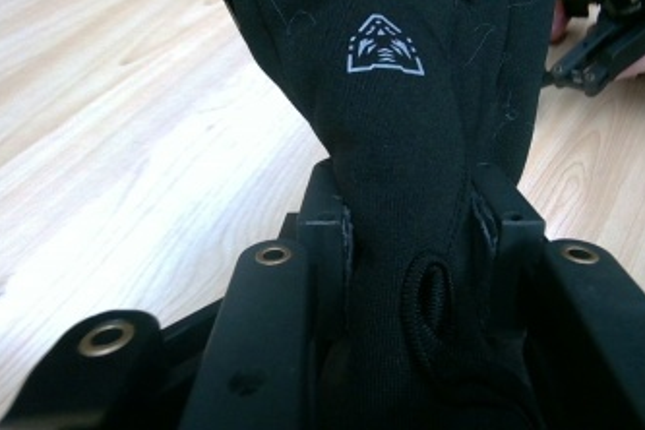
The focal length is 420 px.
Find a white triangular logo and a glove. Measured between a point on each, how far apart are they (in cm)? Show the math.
White triangular logo: at (384, 47), depth ≈ 9.5 cm
Glove: at (399, 140), depth ≈ 8.9 cm
Offset across the image ≈ 2.2 cm
Depth offset = 9.5 - 8.9 = 0.6 cm
Total distance = √(offset across the image² + depth offset²) = √(2.2² + 0.6²) = 2.3 cm
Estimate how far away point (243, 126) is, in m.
0.281
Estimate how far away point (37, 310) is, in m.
0.221
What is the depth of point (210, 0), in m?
0.314
